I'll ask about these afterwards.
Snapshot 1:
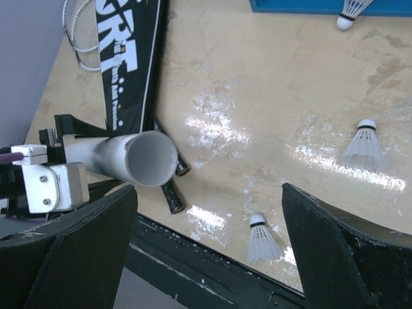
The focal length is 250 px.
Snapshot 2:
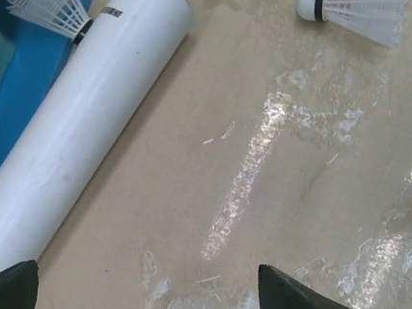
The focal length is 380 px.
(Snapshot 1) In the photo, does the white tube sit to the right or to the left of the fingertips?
left
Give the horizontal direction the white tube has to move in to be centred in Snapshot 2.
right
